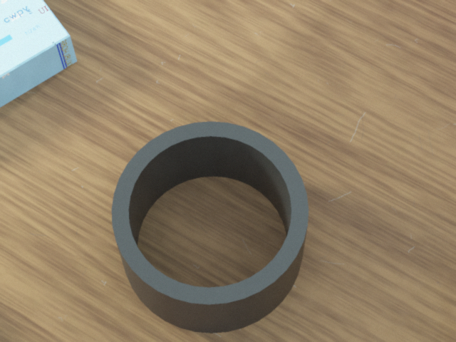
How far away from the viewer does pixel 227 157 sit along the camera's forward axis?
1.751 feet

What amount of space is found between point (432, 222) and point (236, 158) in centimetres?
10.6

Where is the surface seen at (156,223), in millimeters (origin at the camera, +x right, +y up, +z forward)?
(-37, -27, 547)

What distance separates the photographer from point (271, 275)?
0.485m

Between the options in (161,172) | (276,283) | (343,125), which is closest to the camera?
(276,283)

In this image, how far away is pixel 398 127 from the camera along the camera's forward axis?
0.568m

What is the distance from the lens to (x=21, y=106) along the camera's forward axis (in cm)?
57.6

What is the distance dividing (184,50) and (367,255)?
15.2 cm

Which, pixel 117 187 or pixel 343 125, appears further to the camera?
pixel 343 125

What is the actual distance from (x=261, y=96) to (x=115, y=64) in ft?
0.269

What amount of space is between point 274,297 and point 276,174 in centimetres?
5.8

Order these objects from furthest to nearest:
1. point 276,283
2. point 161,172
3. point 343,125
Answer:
point 343,125 → point 161,172 → point 276,283

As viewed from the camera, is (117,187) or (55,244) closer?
(117,187)

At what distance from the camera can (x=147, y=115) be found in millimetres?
573

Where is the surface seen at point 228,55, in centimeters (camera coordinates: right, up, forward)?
(0.0, 6.3, 58.7)

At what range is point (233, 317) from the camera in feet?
1.651

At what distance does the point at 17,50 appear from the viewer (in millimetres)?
558

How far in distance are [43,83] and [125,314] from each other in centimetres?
13.9

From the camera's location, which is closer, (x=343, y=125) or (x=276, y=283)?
(x=276, y=283)

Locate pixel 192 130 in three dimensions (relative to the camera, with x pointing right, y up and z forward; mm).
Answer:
(-17, 19, 515)

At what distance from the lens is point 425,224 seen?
1.791ft

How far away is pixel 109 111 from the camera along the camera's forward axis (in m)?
0.574

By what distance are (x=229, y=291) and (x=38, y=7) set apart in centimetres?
19.4
